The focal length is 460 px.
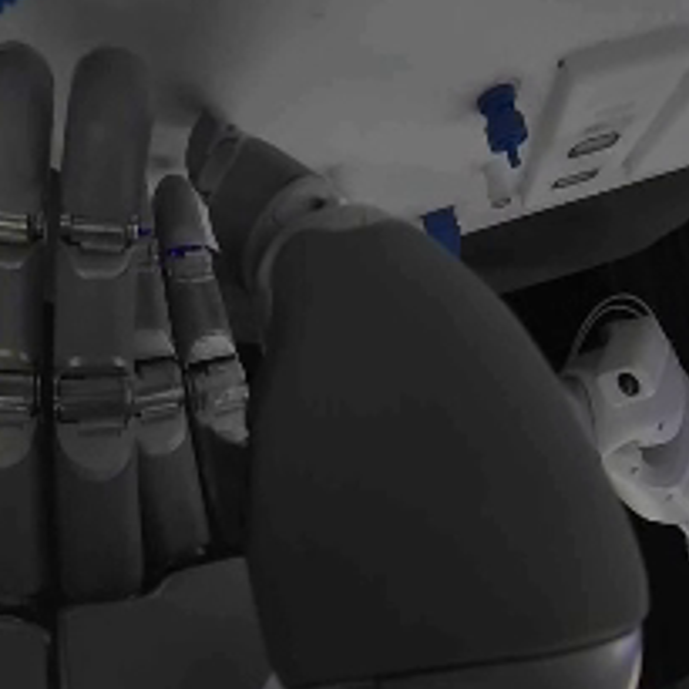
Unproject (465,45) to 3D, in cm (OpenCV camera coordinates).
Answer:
(3.6, -6.7, 11.4)

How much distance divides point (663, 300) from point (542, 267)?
1018 mm

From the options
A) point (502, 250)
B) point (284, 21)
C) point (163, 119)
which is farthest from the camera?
point (502, 250)

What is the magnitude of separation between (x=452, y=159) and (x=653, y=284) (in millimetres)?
1387

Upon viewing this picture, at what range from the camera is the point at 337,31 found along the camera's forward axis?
0.10 meters

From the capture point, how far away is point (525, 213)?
0.915 ft

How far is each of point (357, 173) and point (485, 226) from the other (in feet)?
0.48

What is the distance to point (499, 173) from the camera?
193 millimetres

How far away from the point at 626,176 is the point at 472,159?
12.3 centimetres

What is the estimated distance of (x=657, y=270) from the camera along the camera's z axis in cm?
122.7

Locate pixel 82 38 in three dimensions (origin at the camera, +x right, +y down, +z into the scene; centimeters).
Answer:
(-5.6, -5.2, 7.6)

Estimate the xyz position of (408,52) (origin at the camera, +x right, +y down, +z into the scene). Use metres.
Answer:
(0.019, -0.063, 0.112)

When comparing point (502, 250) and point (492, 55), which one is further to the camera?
point (502, 250)

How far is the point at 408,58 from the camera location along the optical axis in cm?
11.5

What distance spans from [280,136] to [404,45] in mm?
47

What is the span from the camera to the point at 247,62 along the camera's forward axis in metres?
0.10

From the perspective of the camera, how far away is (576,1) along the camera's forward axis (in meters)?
0.10

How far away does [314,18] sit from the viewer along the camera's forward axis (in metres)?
0.09

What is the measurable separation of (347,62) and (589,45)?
83mm

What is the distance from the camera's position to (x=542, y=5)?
10.2 cm

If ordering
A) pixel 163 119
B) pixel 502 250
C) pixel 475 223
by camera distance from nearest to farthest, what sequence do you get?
pixel 163 119
pixel 475 223
pixel 502 250

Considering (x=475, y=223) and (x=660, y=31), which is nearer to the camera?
(x=660, y=31)
